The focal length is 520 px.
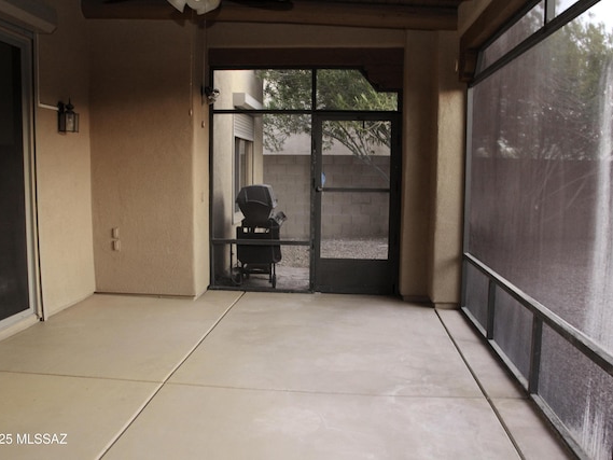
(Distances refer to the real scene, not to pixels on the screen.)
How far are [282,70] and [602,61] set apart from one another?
346 centimetres

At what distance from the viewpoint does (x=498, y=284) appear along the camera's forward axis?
3.77 meters

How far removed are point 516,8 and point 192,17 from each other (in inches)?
118

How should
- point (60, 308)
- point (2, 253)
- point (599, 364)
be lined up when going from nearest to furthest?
point (599, 364) → point (2, 253) → point (60, 308)

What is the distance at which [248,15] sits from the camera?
4990 mm

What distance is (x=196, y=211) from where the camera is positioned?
17.5 feet

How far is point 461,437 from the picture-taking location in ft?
8.62

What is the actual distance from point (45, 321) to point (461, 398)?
136 inches

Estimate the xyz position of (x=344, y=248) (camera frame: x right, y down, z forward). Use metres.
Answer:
(0.41, 0.20, 5.65)

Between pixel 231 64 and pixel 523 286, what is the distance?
144 inches

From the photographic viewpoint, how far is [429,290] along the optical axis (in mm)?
5267

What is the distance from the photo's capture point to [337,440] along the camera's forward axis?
260 cm

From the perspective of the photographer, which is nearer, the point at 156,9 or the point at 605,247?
the point at 605,247

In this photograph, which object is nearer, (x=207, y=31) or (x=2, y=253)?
(x=2, y=253)

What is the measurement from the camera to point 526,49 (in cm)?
339

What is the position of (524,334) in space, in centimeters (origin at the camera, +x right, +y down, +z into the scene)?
(149, 72, 354)

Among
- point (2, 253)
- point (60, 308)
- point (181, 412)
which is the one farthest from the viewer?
point (60, 308)

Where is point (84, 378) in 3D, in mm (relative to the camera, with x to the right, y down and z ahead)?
(-1390, 932, 3295)

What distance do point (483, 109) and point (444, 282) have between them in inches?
66.1

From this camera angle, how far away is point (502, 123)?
4177 millimetres

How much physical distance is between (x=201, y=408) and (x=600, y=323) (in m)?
2.15

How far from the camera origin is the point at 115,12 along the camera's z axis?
4955 mm

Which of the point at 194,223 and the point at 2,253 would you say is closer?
the point at 2,253
